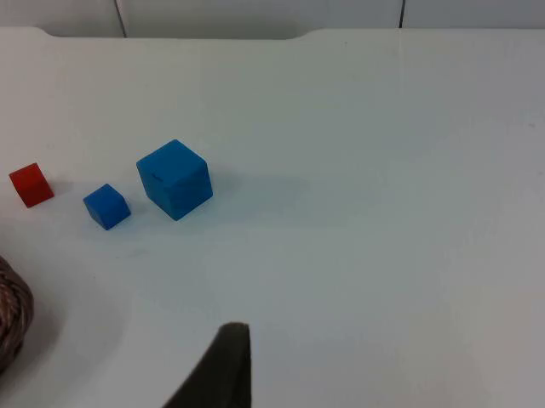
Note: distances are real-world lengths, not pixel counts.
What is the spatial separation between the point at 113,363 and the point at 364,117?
379 mm

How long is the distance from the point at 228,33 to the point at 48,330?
501 millimetres

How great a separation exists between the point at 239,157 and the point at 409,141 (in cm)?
18.7

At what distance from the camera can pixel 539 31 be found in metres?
0.705

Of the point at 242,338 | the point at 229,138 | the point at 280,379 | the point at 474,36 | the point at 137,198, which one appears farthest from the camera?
the point at 474,36

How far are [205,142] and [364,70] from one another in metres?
0.232

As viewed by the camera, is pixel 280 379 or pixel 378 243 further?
pixel 378 243

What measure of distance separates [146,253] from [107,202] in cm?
6.3

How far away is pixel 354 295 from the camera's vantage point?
0.447m

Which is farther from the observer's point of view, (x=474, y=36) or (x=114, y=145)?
(x=474, y=36)

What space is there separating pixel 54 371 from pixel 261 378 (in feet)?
0.537

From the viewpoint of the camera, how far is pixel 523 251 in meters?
0.468

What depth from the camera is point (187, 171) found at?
48.9 centimetres

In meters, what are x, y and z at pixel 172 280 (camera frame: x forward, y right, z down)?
(0.467, -0.089, 0.055)

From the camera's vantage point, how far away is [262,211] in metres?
0.516

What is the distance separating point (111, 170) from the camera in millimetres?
566

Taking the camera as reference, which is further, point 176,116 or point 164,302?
point 176,116

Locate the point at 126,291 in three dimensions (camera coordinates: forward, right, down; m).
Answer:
(0.461, -0.128, 0.065)

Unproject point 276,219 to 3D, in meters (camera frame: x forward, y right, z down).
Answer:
(0.508, 0.005, 0.001)

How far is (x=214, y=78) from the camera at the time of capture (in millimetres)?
670

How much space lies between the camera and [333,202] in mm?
518

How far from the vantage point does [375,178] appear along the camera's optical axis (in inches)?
21.20

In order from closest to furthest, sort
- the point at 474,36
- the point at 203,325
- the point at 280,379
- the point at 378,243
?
the point at 280,379 → the point at 203,325 → the point at 378,243 → the point at 474,36
